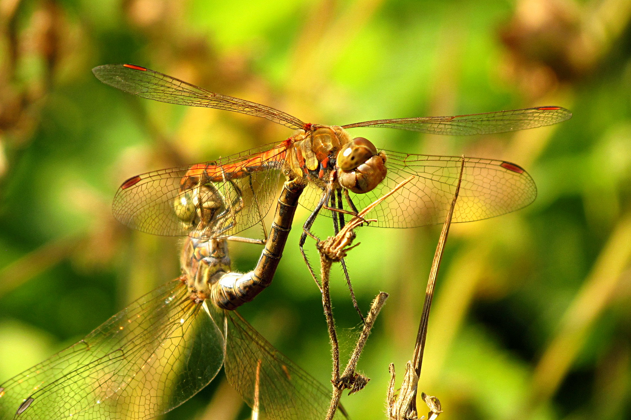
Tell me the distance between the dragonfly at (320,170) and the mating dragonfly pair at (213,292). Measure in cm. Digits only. 2.0
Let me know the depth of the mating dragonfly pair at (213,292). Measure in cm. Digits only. 11.3
